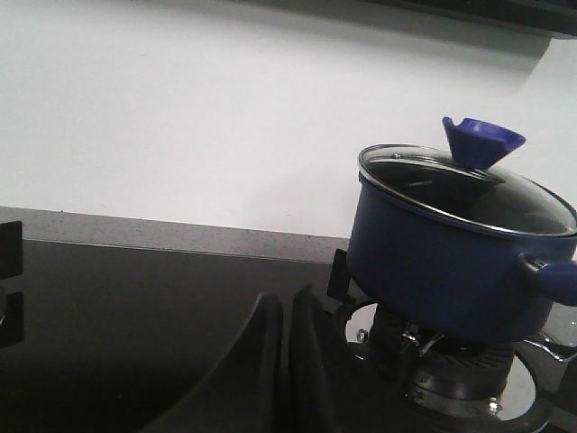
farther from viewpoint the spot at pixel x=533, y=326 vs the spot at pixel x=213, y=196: the spot at pixel x=213, y=196
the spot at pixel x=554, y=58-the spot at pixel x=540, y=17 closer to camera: the spot at pixel x=540, y=17
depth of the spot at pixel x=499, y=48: 0.572 metres
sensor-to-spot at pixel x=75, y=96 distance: 0.516 metres
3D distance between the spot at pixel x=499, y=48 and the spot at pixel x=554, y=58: 0.080 metres
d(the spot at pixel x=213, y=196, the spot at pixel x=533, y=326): 0.397 metres
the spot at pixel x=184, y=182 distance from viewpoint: 0.567 metres
